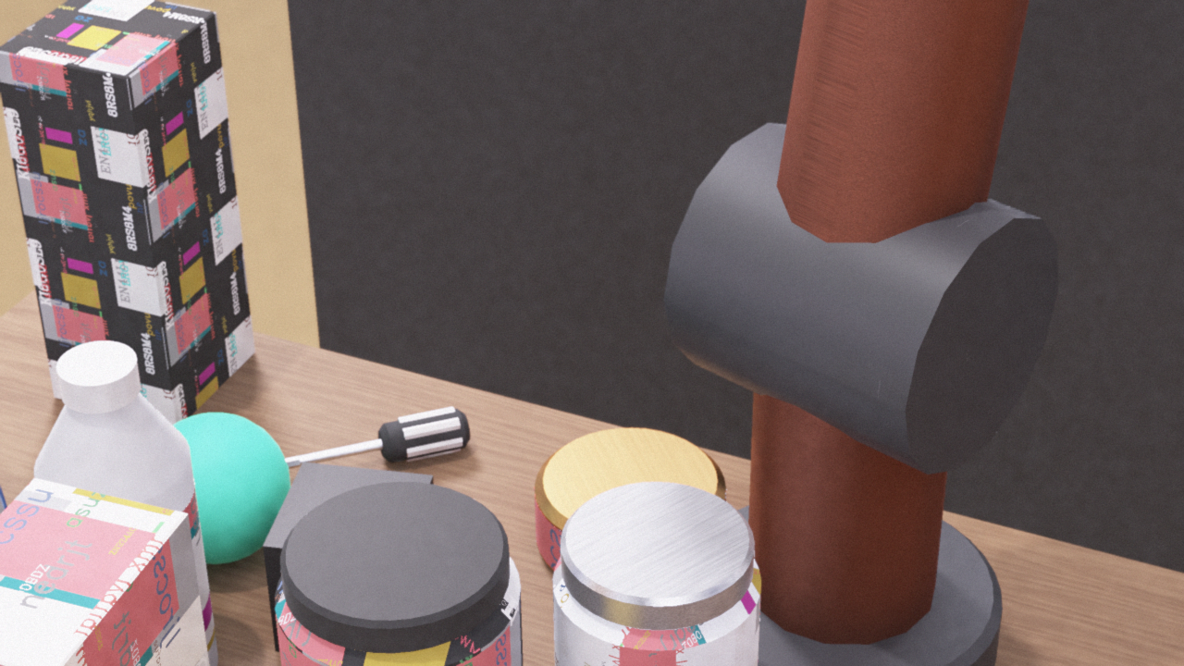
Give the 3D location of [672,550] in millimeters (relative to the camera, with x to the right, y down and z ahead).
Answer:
(29, 79, 790)

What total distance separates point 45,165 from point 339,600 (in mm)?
341

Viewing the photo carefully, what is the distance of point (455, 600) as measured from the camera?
754 mm

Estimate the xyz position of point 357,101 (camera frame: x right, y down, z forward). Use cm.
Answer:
(-14.8, -14.6, 138.3)

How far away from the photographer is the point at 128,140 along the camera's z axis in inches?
38.30

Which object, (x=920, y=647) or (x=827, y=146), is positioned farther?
(x=920, y=647)

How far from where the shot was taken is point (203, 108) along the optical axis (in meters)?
1.017

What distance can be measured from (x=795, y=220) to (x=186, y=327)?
1.213 feet

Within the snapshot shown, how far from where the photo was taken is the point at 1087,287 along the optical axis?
4.037 feet

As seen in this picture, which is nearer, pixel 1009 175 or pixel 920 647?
pixel 920 647

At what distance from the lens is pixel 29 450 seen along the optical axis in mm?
1048

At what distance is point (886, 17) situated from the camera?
0.747 metres

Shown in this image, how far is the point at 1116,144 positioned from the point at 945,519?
0.285 metres

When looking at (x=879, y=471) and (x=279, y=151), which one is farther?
(x=279, y=151)

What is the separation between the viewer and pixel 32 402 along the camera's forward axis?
1.081m

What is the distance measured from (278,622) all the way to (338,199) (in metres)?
0.686

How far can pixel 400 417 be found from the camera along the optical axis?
1034mm
